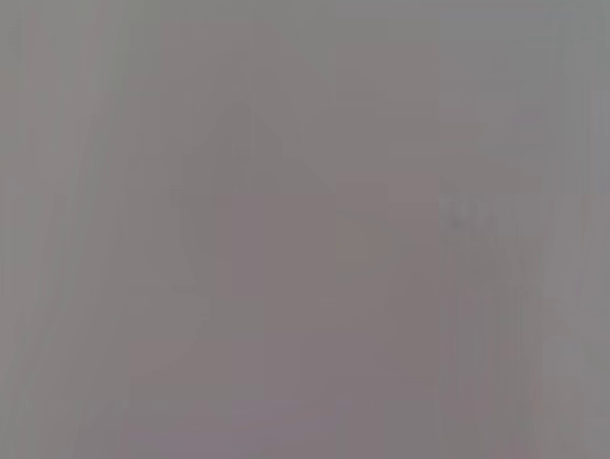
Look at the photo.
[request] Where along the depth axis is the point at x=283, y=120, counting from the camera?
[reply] 0.430 metres
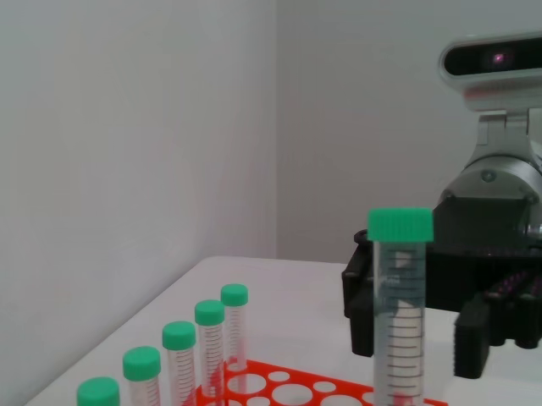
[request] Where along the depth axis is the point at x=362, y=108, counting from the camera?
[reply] 1.098 metres
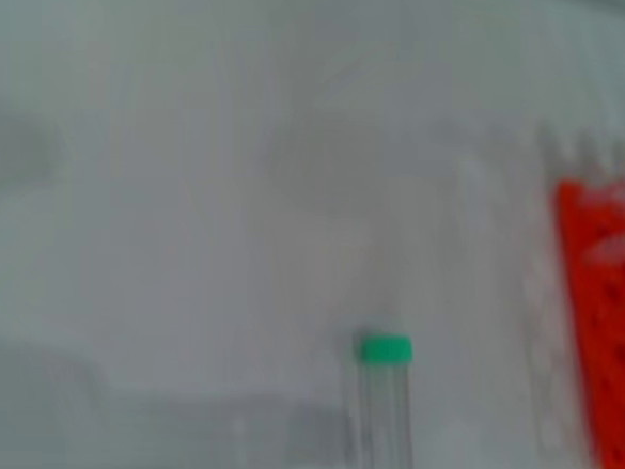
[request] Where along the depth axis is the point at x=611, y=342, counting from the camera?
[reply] 0.385 metres
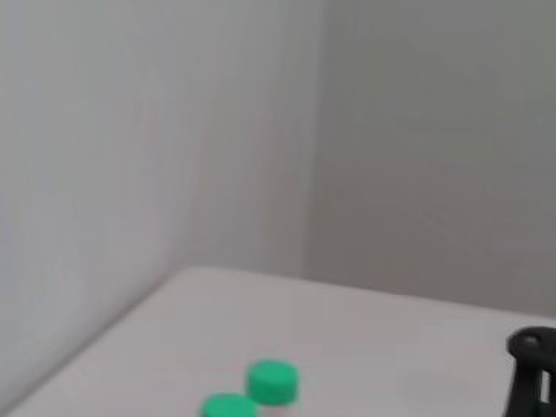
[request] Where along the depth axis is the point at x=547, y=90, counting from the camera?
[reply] 1.059 metres
